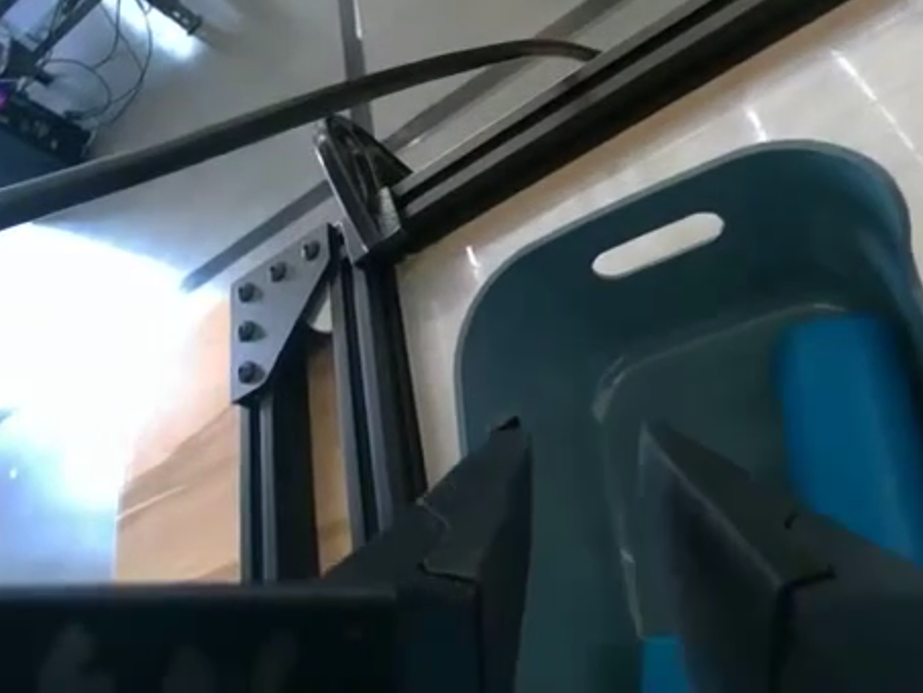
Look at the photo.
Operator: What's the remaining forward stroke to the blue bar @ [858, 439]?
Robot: 2.3 centimetres more.
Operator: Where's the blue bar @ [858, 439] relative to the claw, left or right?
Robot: Pretty sure it's right.
